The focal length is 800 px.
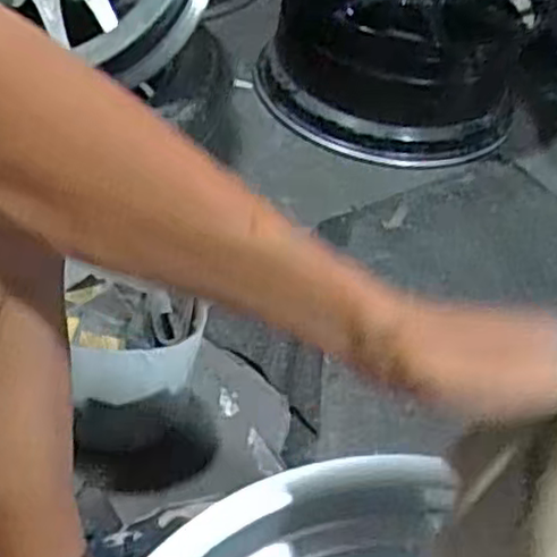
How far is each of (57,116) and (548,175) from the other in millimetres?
1000

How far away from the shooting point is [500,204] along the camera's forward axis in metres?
1.17

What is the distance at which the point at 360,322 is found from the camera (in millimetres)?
350

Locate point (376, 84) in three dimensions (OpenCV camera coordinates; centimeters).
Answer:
(14.0, -27.9, 115.2)

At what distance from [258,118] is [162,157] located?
105.8 centimetres

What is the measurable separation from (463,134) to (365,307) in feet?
3.03

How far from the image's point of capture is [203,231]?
332 mm

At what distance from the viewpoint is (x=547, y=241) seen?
1.13 metres

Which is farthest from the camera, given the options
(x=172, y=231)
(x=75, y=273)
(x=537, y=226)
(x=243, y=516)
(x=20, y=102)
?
(x=537, y=226)

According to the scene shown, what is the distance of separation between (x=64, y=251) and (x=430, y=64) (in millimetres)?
890

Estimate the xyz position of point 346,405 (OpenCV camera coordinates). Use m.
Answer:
(0.074, 0.139, 0.874)

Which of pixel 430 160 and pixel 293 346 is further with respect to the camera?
pixel 430 160

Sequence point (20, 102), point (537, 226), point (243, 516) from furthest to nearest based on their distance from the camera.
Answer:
1. point (537, 226)
2. point (243, 516)
3. point (20, 102)

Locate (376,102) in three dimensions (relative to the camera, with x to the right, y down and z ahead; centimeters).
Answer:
(14.3, -25.8, 117.5)

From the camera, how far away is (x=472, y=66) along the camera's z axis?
1168 millimetres

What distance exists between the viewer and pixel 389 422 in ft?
2.81

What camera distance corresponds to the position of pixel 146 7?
1.17 m

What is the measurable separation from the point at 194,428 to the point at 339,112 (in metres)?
0.58

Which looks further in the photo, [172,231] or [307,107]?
[307,107]

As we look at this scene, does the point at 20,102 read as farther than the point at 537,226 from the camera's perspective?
No

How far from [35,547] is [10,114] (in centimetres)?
32.5

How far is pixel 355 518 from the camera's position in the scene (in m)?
0.57

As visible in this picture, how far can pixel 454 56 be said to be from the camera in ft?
3.66
